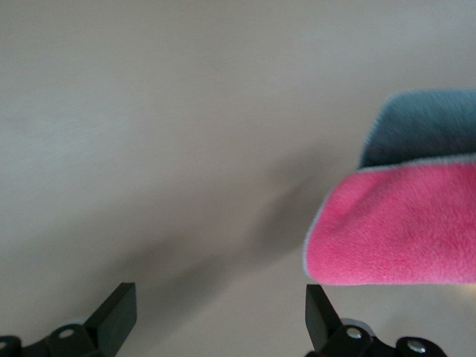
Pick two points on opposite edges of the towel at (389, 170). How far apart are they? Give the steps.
True size ~ 15.4 cm
Opposite edges: (389, 101), (389, 283)
Apparent size = 283 - 101 = 182 px
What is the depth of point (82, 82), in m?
0.299
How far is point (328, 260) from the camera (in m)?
0.244
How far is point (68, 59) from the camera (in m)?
0.292
